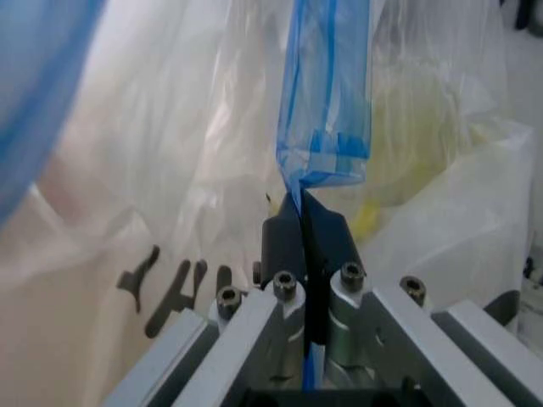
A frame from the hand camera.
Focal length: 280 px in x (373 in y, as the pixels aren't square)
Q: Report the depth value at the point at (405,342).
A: The camera is 6.5 centimetres from the point at (405,342).
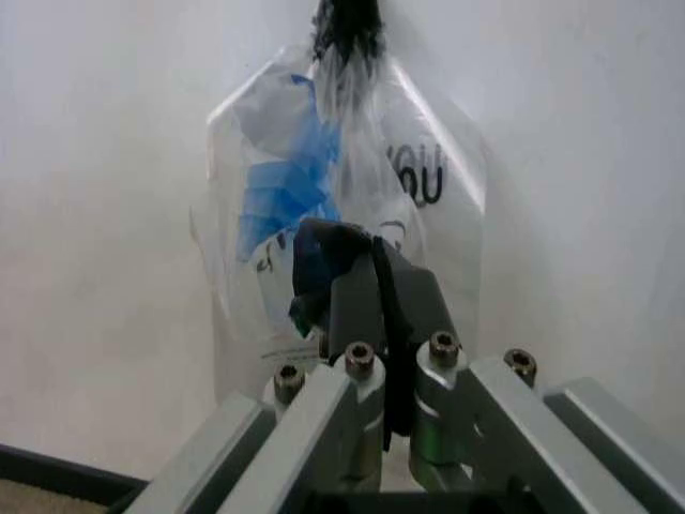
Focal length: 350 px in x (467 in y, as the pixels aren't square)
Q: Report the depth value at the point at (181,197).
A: The camera is 48.4 centimetres from the point at (181,197).
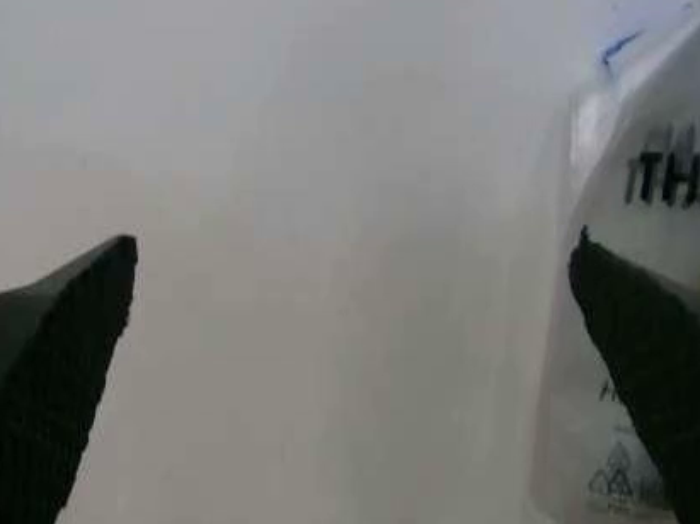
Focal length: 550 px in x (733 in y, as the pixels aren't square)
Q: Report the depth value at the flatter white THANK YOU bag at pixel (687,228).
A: The camera is 46.2 centimetres from the flatter white THANK YOU bag at pixel (687,228).
